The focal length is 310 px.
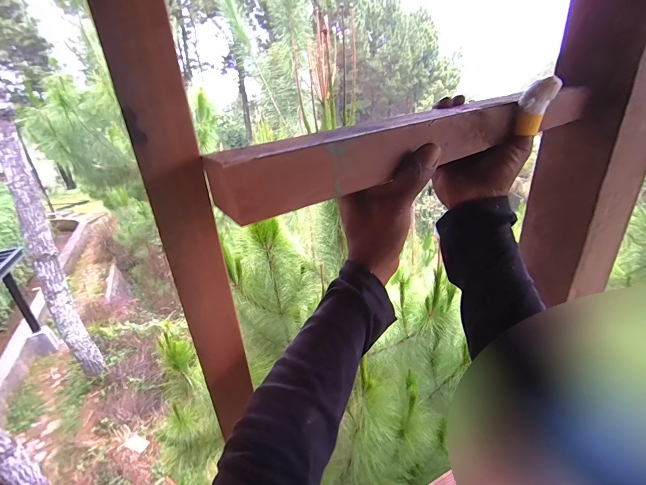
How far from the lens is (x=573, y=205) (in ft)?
1.557

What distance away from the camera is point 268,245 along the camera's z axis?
1581 mm

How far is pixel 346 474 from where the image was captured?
1.307 metres

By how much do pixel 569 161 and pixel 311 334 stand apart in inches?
17.75

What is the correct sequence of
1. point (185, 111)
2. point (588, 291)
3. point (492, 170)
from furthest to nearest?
point (588, 291) > point (492, 170) > point (185, 111)

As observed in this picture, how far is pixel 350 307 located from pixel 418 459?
1.450 meters

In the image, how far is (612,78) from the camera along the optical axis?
0.339 meters

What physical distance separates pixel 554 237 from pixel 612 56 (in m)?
0.283

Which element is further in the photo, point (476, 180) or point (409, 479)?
point (409, 479)

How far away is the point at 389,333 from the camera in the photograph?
74.10 inches

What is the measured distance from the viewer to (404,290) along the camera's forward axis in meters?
1.688

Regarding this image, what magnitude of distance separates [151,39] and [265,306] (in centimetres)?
153.4

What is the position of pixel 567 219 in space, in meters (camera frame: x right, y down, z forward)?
(0.393, -0.037, 0.493)

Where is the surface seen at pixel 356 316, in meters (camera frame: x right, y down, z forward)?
(0.031, 0.067, 0.280)

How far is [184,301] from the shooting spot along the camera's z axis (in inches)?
10.57

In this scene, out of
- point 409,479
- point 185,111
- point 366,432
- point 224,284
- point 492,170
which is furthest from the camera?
point 409,479

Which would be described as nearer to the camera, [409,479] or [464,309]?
[464,309]

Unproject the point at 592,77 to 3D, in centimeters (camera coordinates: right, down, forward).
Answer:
(31.7, -19.4, 36.1)

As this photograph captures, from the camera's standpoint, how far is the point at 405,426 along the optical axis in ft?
4.288

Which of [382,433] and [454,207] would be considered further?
[382,433]

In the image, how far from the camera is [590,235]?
48.6 centimetres

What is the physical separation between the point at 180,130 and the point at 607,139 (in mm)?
503

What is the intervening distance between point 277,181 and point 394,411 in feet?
4.482
